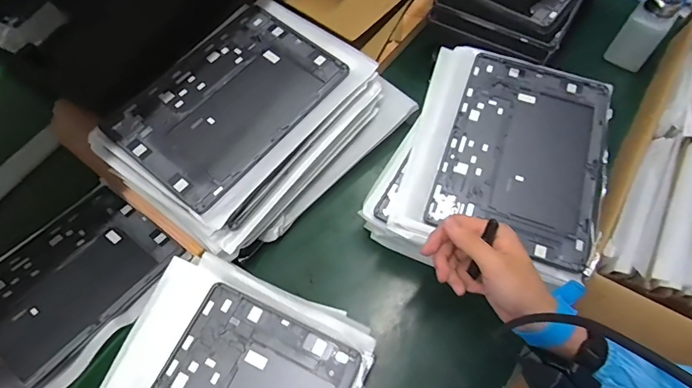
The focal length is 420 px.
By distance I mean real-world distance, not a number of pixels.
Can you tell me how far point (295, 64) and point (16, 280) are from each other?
43.5 cm

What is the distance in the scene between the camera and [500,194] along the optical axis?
0.465 metres

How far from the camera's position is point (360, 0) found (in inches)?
23.96

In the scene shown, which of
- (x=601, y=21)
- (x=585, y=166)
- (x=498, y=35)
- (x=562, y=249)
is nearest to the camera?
(x=562, y=249)

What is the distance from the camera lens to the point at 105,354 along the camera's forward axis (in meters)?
0.480

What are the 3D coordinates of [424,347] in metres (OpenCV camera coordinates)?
(0.088, 0.173, 0.469)

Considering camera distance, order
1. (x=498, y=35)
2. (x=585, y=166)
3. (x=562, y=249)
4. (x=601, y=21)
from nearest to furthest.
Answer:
(x=562, y=249), (x=585, y=166), (x=498, y=35), (x=601, y=21)

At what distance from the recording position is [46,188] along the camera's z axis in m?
0.664

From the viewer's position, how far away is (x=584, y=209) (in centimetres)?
45.1

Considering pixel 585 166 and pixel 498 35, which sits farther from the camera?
pixel 498 35

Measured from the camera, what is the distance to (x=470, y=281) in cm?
40.5

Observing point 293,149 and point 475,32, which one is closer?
point 293,149

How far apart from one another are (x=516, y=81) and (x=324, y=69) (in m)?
0.245

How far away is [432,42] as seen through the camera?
23.93 inches

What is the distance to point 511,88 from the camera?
52.7 centimetres

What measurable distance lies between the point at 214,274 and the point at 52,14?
1.897 feet

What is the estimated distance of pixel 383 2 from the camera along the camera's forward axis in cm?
60.5

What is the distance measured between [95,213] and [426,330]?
45.7 cm

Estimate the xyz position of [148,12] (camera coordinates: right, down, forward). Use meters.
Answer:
(-0.327, -0.301, 0.692)

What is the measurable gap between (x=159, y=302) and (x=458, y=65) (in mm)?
456

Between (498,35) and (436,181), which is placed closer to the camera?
(436,181)

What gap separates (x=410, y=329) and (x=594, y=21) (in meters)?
0.628

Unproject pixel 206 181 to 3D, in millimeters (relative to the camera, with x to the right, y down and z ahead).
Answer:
(-152, -14, 455)
